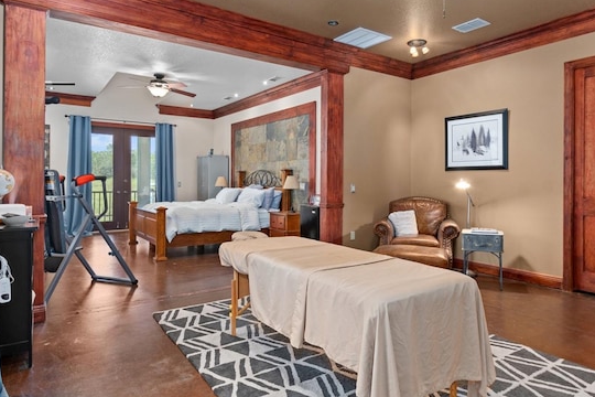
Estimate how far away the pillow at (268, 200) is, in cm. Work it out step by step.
Endpoints: (271, 187), (266, 210)
Real size ≈ 40.3 cm
Size in pixels = sqrt((271 - 266)^2 + (210 - 187)^2) = 24 px
Focal length ≈ 410 px
Depth = focal length * real size / size in pixels = 410 * 40.3 / 24 = 688.5 cm
